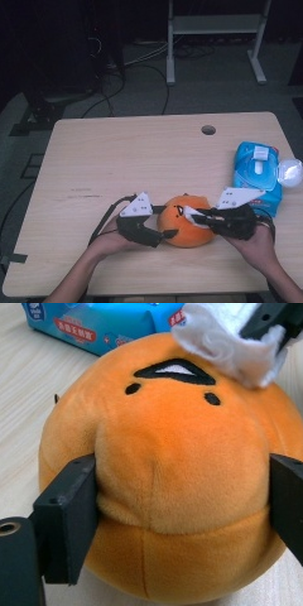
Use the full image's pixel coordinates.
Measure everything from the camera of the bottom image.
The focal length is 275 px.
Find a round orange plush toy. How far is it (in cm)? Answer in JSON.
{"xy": [176, 486], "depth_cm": 7.4}
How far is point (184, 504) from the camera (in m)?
0.074
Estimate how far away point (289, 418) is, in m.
0.100
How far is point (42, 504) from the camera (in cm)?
6.3
